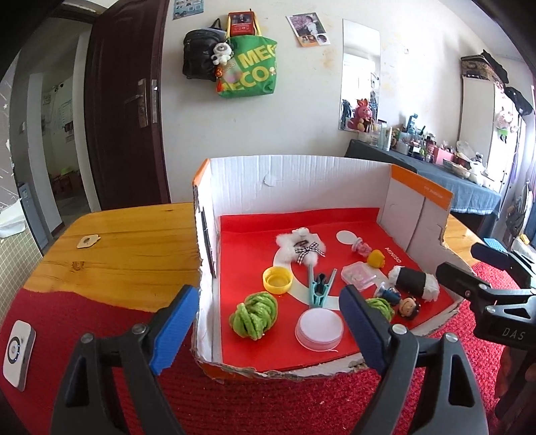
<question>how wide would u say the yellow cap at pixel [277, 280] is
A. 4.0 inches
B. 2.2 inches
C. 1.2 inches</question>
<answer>C</answer>
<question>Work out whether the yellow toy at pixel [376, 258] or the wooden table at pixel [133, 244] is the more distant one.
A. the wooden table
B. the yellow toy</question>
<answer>A</answer>
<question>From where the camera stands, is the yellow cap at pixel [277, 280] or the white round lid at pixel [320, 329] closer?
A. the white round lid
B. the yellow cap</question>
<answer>A</answer>
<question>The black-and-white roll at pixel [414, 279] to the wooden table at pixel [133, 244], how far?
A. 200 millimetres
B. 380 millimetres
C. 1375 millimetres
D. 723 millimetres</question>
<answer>B</answer>
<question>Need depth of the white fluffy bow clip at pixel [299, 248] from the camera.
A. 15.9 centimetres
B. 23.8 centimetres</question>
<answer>B</answer>
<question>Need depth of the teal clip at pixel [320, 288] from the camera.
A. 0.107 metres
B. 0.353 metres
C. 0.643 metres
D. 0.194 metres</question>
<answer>D</answer>
